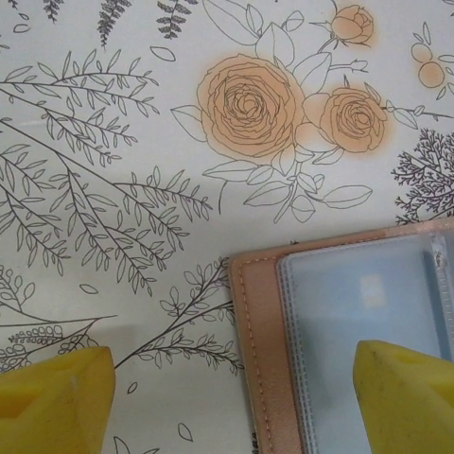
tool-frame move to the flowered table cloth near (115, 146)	left by 4cm, up by 4cm, forward by 5cm
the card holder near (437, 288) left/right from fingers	right by 8cm
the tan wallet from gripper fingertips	4cm
